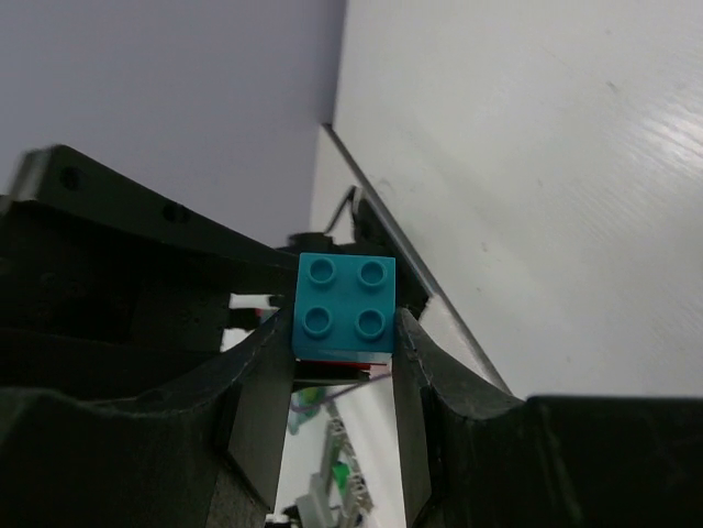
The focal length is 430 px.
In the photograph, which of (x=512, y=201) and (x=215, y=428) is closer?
(x=215, y=428)

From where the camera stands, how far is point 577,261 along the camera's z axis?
0.282 m

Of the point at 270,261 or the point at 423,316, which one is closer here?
the point at 270,261

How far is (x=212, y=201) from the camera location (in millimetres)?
747

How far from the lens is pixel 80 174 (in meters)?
0.139

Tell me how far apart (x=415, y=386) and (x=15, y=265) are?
13.1 cm

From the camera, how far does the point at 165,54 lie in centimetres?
57.2

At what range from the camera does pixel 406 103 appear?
46.0 cm

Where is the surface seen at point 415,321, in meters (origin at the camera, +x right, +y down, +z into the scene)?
(0.016, 0.017, 0.125)

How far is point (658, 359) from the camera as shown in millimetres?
239

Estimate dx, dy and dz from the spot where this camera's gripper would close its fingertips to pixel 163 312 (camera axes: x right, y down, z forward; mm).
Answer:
(-76, 3, 27)

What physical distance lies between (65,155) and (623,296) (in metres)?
0.282

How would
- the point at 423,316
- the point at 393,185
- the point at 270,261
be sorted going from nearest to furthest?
the point at 270,261, the point at 423,316, the point at 393,185

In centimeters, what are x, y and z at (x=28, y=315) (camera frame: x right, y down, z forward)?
(-10.6, 1.7, 13.5)

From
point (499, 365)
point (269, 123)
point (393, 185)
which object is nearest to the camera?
point (499, 365)

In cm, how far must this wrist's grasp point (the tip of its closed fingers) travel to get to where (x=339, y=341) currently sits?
1.8

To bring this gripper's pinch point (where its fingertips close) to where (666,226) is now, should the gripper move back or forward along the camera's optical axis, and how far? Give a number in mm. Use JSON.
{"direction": "forward", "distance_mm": 75}

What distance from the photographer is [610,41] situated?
0.237 meters

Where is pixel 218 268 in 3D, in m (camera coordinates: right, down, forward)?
(-0.055, 0.003, 0.167)

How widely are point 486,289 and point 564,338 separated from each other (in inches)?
3.49

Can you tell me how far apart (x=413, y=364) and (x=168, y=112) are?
2.135 feet

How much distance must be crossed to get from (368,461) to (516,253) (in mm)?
578

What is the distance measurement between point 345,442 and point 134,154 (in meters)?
0.651

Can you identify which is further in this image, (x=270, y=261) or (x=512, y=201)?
(x=512, y=201)

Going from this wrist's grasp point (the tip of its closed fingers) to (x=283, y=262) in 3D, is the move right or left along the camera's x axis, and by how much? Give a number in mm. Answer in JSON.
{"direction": "left", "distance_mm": 24}

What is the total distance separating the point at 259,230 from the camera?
32.37 inches

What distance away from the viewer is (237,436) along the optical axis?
7.6 cm
